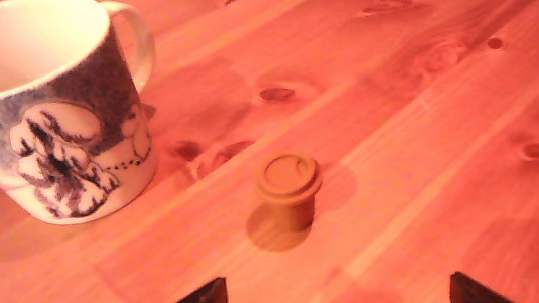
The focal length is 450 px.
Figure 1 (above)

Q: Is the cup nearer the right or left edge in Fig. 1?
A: left
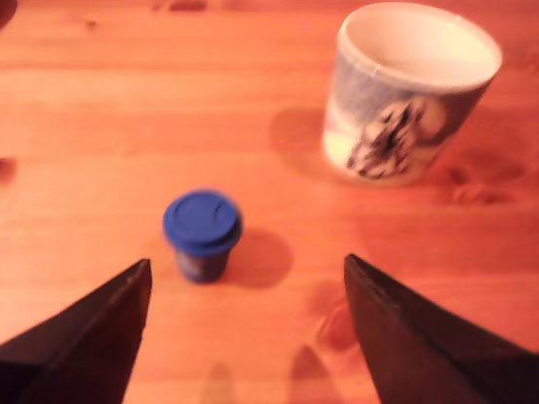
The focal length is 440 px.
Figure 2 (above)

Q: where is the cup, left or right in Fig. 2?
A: right
